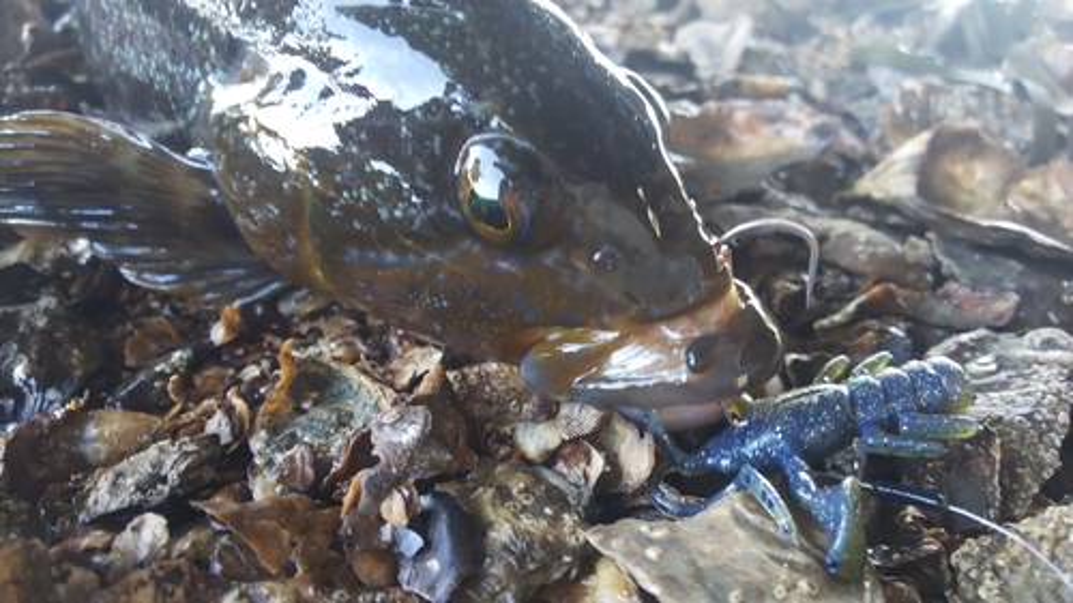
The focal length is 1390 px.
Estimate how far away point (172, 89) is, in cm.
24.4
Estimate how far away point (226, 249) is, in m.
0.240
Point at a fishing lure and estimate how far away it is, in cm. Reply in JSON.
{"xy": [822, 434], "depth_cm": 20.2}
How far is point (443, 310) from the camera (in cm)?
20.7
